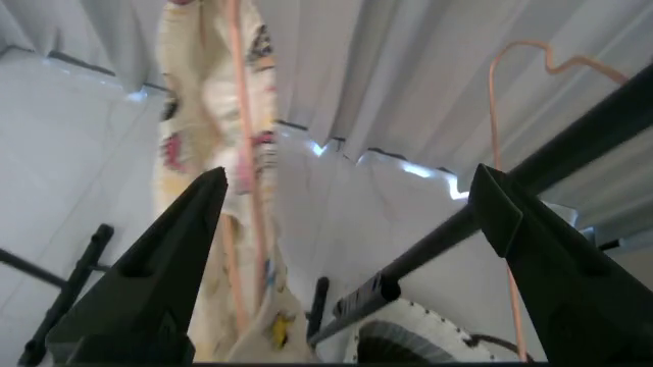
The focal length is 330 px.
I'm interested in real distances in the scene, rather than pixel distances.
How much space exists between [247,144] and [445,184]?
1.28 meters

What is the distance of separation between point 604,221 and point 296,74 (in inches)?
51.92

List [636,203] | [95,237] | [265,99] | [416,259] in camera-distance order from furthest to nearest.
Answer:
[636,203]
[95,237]
[416,259]
[265,99]

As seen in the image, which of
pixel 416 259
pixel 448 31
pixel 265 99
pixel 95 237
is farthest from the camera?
pixel 95 237

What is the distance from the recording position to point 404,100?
108.9 cm

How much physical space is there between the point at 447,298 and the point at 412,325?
1.488ft

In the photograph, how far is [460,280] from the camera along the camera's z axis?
117.7 centimetres

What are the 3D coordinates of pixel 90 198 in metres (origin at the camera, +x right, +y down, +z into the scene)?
(-0.768, 0.049, 1.088)

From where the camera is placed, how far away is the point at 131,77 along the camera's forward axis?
1246 millimetres

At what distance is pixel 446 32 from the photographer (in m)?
0.84

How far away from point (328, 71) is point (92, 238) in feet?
2.92

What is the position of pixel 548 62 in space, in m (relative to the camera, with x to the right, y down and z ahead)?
(0.589, -0.317, 0.864)

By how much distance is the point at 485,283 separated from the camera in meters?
1.19

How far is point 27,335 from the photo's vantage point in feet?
2.89

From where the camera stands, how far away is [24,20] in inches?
46.21

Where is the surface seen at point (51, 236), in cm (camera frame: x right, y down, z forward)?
(-83.7, 16.2, 101.4)

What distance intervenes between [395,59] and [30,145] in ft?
4.06

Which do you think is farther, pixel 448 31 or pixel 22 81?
pixel 22 81

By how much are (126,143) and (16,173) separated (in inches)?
13.15

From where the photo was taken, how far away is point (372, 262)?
115.6 centimetres

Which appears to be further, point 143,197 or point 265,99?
point 143,197

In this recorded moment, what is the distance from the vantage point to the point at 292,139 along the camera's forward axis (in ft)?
4.32

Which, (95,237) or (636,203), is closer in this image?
(95,237)
